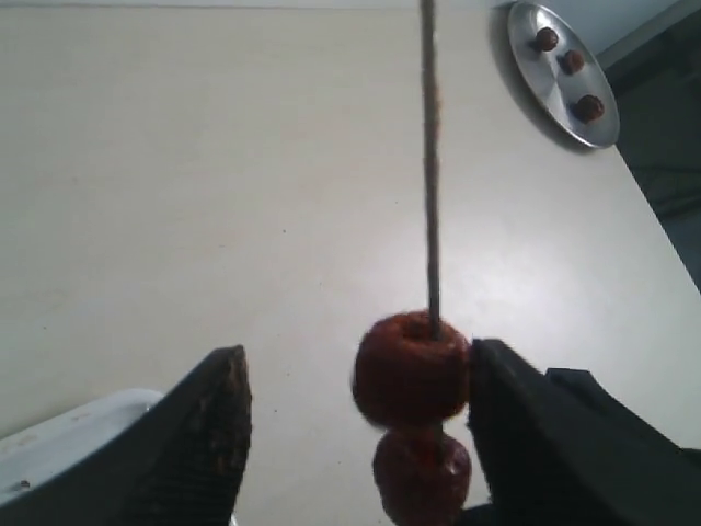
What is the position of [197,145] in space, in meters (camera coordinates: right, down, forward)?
(-0.091, -0.056, 0.326)

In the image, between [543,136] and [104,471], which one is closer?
[104,471]

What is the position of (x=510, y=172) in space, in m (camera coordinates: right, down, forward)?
(0.157, -0.064, 0.522)

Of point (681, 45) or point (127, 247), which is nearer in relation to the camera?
point (127, 247)

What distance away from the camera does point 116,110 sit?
0.997 feet

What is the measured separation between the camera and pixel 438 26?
1.793 ft

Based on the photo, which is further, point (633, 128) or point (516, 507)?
point (633, 128)

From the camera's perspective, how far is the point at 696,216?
6.594 ft

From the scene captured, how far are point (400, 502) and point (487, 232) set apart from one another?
367 mm

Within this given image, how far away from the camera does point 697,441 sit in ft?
1.749

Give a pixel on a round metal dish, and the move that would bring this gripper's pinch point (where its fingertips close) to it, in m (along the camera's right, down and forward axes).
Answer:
(542, 80), offset (0.225, -0.216, 0.515)

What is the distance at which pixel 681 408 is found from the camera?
0.540 m

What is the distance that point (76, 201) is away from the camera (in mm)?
272

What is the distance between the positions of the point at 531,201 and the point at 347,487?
336 millimetres

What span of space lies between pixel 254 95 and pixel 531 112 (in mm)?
351

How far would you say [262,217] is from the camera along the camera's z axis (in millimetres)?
334

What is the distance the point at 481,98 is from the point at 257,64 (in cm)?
25.6

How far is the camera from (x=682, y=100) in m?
2.415
